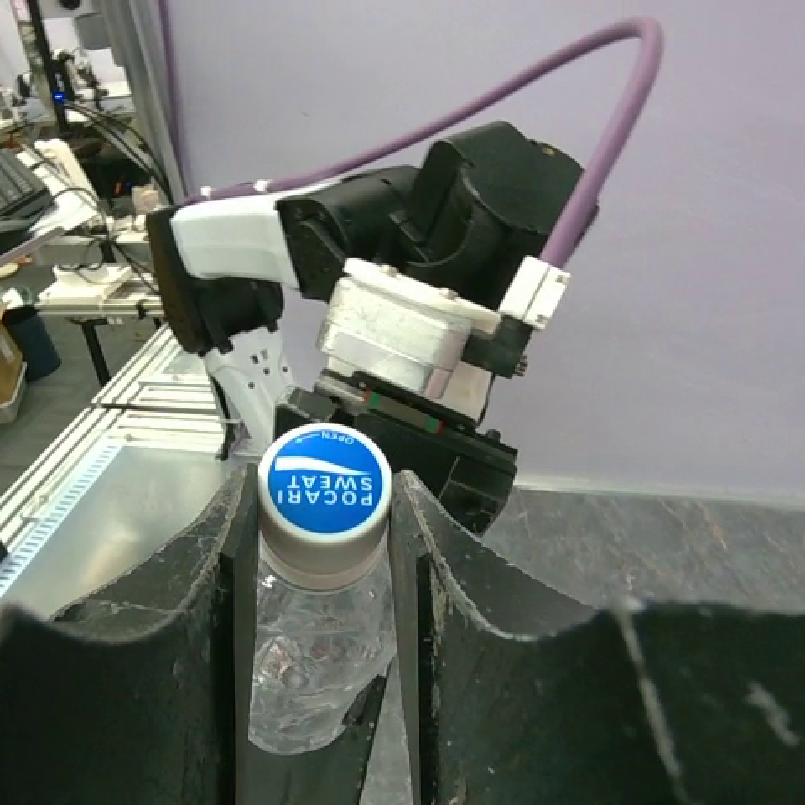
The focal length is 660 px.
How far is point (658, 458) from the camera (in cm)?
82.5
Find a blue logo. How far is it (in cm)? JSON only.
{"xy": [326, 478], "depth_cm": 13.4}
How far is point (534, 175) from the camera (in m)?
0.255
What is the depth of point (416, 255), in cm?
29.3
